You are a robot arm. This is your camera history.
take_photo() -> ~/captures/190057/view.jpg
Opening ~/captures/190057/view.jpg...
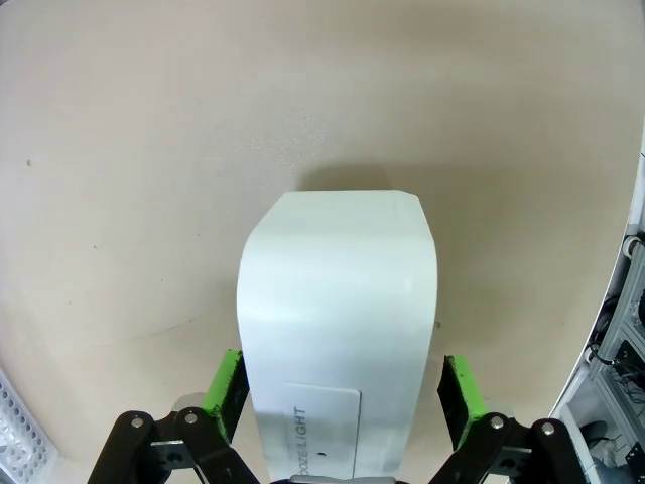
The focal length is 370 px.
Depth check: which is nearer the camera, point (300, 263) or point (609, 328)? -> Point (300, 263), it seems.
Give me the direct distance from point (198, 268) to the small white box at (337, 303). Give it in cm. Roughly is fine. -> Approximately 10 cm.
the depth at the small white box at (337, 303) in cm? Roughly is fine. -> The small white box at (337, 303) sits about 9 cm away.
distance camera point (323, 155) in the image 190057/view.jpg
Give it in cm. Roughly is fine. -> Point (323, 155) in the image 190057/view.jpg sits about 14 cm away.
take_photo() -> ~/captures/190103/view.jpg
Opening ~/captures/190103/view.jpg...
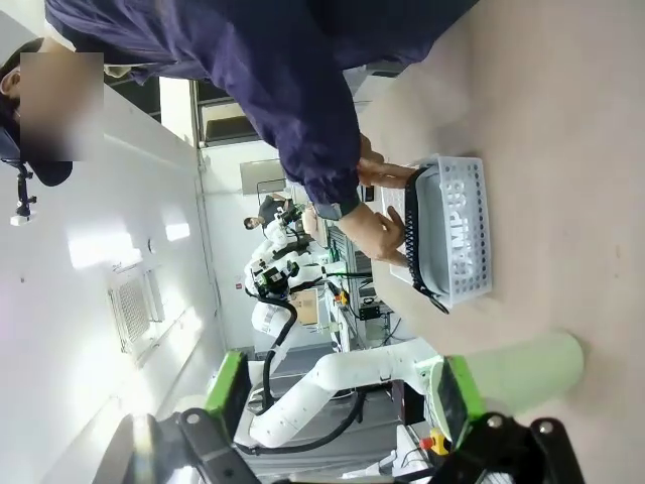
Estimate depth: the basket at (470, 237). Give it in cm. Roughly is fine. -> Its depth is about 49 cm.
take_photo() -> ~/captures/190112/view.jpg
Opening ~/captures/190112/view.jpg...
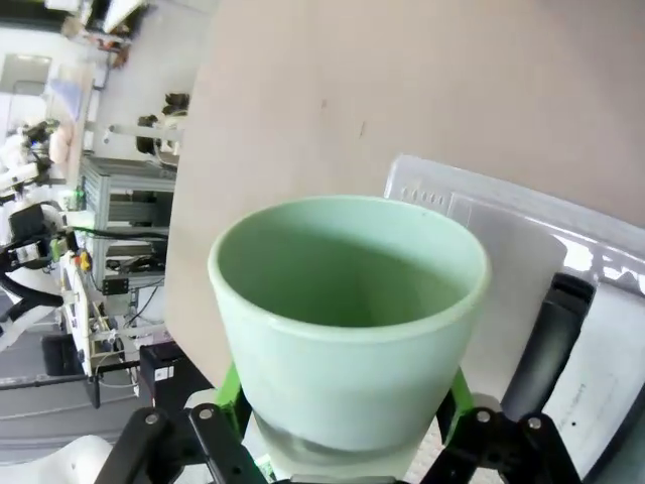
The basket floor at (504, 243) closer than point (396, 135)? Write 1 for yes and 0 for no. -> 1
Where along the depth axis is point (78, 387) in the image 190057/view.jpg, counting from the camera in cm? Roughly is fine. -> Around 22 cm.
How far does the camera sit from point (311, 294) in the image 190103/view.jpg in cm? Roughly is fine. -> The depth is 330 cm.
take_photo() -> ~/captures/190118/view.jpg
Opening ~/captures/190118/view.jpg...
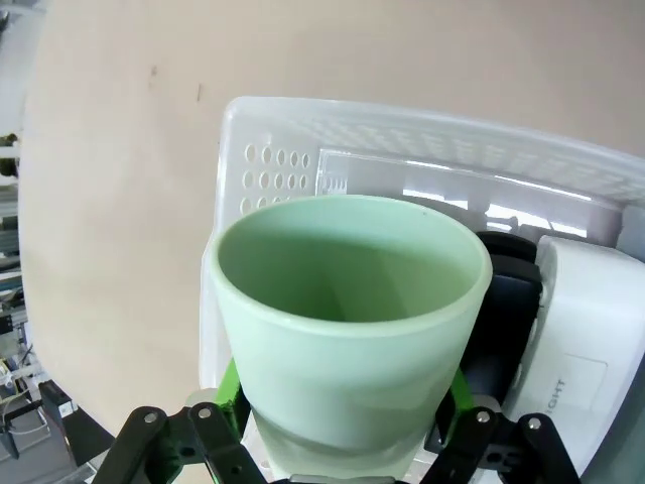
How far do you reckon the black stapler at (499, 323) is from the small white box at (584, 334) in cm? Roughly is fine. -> I get 3 cm.
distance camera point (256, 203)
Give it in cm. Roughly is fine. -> Roughly 17 cm.
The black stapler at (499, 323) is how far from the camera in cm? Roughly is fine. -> Somewhere near 13 cm.
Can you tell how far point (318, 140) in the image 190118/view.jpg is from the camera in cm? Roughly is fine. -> The depth is 19 cm.
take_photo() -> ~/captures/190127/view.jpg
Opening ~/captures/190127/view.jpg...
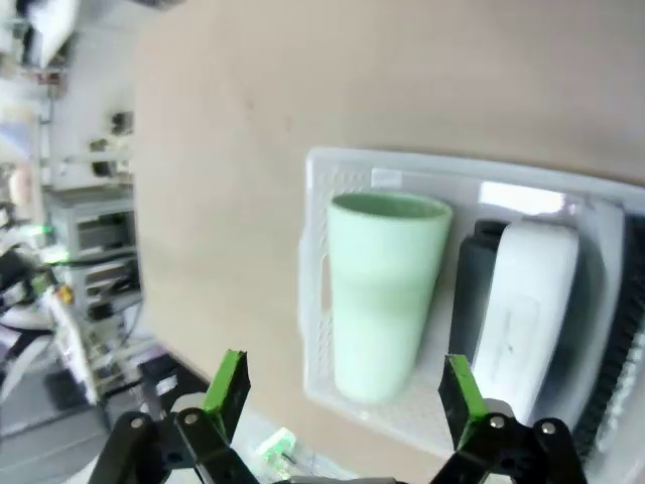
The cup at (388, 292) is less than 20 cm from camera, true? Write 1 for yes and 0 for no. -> 0
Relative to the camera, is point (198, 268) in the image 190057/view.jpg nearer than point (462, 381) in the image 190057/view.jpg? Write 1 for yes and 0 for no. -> 0
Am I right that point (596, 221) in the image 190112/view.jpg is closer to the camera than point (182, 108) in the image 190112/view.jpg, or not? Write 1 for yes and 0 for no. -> 1
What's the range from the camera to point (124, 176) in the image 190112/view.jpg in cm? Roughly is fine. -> The depth is 157 cm.
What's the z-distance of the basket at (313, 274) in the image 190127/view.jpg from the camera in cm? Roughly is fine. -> 28 cm.
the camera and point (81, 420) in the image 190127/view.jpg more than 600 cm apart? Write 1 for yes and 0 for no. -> 0
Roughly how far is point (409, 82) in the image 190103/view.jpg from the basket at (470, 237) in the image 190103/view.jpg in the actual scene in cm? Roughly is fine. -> Roughly 36 cm.
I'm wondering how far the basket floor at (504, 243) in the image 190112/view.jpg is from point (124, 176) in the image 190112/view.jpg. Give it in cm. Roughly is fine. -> Just about 176 cm.
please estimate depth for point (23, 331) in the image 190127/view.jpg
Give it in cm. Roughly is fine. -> Depth: 47 cm.
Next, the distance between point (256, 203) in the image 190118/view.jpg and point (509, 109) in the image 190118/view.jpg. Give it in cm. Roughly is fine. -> Roughly 14 cm.
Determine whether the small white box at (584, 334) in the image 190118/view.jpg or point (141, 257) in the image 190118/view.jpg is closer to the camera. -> The small white box at (584, 334) in the image 190118/view.jpg, I think.
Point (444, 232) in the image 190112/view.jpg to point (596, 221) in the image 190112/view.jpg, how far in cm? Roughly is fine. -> roughly 10 cm
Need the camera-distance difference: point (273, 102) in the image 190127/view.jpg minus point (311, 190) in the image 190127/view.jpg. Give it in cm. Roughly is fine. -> by 10 cm
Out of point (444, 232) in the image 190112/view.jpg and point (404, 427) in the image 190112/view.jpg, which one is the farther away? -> The more distant is point (444, 232) in the image 190112/view.jpg.
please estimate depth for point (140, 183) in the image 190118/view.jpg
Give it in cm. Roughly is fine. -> Estimated at 27 cm.
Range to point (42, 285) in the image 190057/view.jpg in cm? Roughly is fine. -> The depth is 18 cm.
